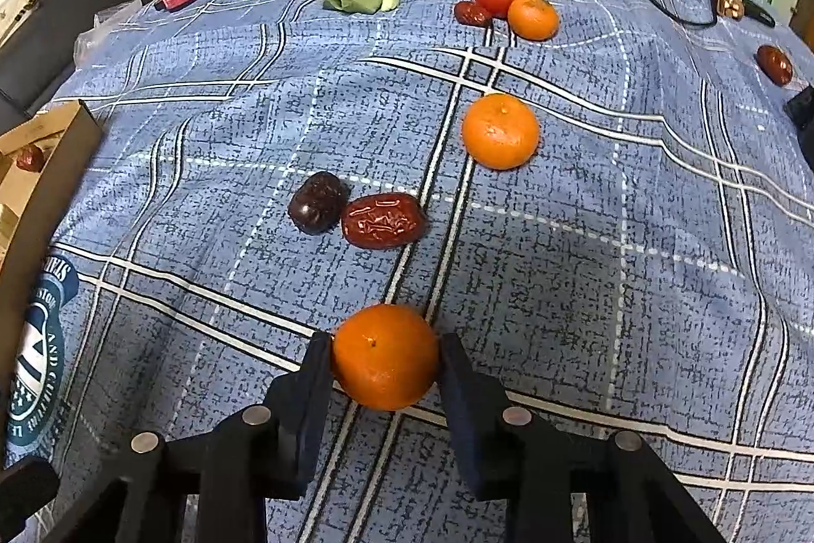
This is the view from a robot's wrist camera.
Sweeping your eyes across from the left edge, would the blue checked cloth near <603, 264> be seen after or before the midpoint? after
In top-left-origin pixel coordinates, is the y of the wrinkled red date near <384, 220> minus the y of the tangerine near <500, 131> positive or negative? positive
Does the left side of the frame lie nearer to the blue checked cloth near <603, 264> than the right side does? no
